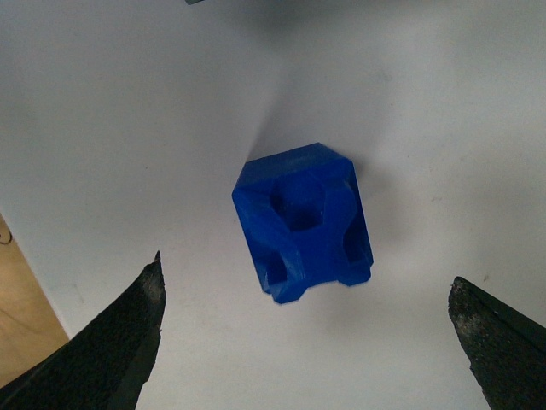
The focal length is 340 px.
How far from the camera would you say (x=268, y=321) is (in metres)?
0.207

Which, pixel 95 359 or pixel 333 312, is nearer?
pixel 95 359

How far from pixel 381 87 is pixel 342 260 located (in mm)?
111

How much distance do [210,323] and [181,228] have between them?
6.2 cm

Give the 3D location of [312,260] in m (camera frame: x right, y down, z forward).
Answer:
(0.012, 0.015, 0.101)

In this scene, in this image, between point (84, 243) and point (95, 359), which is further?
point (84, 243)

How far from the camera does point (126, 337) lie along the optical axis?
7.6 centimetres

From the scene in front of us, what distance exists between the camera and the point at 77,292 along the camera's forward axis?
197 mm

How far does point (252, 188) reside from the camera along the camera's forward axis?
0.111 m

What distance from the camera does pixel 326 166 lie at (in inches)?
4.34

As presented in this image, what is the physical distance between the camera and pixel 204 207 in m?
0.184

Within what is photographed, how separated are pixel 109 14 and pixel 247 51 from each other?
0.066 m

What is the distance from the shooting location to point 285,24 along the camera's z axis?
0.528ft

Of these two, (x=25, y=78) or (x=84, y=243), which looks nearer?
(x=25, y=78)

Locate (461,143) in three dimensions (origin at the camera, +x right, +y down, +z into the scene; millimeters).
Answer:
(103, -36, 184)

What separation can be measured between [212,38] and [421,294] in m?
0.186

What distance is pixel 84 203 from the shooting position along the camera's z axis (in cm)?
18.2
